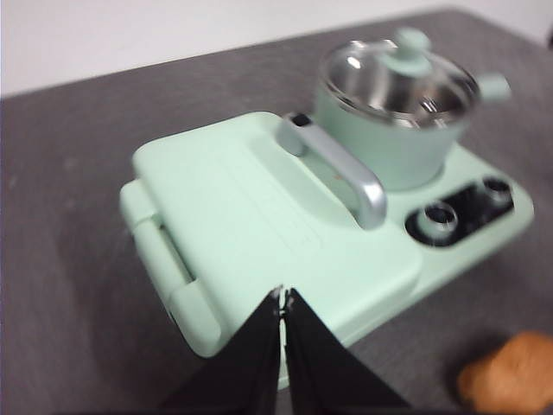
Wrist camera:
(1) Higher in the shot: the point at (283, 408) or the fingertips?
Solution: In the shot, the fingertips appear higher than the point at (283, 408).
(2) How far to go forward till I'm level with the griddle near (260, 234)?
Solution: Close to 18.9 cm.
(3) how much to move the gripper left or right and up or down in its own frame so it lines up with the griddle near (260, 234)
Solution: The gripper should go 2.0 cm to the left and 6.2 cm down.
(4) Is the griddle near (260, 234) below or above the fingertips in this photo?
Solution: In the photo, the griddle near (260, 234) is above the fingertips.
